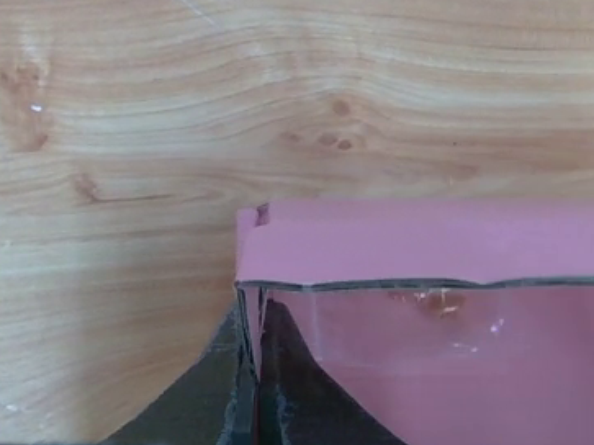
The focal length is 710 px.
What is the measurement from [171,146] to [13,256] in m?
0.052

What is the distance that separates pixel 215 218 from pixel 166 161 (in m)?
0.021

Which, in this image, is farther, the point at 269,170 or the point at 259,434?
the point at 269,170

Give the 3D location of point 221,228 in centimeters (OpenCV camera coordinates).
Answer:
(-2.1, 0.2, 19.8)

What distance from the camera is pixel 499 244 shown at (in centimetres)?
11.5

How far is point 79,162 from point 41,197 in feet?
0.045

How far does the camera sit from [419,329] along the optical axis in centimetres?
21.1

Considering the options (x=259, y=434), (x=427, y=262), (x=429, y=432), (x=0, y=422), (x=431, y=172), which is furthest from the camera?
(x=431, y=172)

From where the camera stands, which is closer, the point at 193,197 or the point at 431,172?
the point at 193,197

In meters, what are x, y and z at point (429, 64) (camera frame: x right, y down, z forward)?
(0.041, -0.049, 0.224)

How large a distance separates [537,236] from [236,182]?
0.103 m

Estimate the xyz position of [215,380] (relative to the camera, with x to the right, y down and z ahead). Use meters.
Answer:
(-0.012, 0.022, 0.100)

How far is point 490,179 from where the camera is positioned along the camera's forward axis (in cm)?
22.3

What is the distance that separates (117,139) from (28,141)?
24 mm

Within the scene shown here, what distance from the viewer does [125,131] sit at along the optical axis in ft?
0.642

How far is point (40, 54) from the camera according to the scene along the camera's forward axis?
0.193 metres

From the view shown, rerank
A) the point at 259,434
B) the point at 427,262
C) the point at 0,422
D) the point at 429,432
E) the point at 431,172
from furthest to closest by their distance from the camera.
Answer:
the point at 431,172
the point at 429,432
the point at 0,422
the point at 427,262
the point at 259,434

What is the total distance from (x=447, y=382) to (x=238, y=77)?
0.354 feet

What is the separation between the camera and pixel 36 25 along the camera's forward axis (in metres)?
0.194

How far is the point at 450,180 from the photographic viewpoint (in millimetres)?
220

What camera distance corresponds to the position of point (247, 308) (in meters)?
0.122

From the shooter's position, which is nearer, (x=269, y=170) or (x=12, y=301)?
(x=12, y=301)

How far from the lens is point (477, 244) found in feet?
0.375
